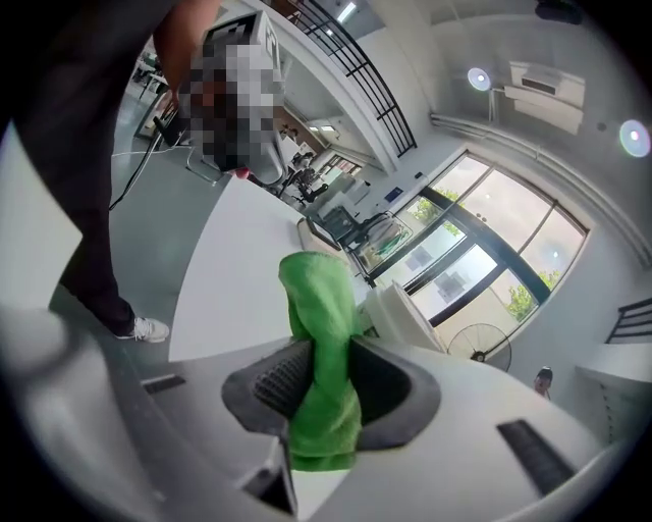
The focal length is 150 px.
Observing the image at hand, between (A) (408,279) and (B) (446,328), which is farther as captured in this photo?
(A) (408,279)

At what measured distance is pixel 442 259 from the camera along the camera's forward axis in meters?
2.707

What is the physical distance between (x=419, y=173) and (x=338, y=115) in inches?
102.31

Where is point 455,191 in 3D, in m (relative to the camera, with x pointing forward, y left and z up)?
(2.900, -2.937, 1.612)

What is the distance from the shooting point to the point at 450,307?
2.312 metres

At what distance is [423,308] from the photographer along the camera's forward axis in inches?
105.04

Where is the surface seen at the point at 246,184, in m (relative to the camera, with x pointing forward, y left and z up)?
(0.503, 0.327, 0.283)

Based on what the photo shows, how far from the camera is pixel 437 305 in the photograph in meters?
2.510

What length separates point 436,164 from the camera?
3115mm

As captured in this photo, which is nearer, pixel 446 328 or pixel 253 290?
pixel 253 290

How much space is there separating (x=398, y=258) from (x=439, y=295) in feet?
3.869

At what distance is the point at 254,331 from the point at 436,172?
4.681 meters

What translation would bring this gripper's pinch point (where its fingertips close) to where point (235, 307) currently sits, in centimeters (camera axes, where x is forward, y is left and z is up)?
(10.0, 14.0, -2.1)

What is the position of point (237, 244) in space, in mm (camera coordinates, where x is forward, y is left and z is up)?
(295, 200, 31)

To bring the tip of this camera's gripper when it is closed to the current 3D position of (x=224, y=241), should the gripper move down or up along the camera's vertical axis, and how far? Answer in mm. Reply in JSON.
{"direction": "up", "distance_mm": 89}

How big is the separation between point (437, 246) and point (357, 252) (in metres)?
2.081

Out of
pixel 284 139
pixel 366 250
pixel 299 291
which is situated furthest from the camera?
pixel 366 250

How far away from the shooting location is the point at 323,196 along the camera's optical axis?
4802 millimetres

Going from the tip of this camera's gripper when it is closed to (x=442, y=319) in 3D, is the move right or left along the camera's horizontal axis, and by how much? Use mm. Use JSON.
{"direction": "right", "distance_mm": 2003}

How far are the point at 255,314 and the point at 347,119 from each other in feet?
14.668

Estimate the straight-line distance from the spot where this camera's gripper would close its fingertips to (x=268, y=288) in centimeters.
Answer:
21.4

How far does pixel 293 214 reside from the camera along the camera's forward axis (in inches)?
26.04

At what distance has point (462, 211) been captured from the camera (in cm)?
265.9

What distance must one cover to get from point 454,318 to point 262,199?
323.9 centimetres

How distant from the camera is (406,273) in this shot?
3.109m

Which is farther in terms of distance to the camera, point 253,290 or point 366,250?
point 366,250

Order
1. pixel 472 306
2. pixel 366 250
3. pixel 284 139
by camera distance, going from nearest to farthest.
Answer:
pixel 284 139
pixel 472 306
pixel 366 250
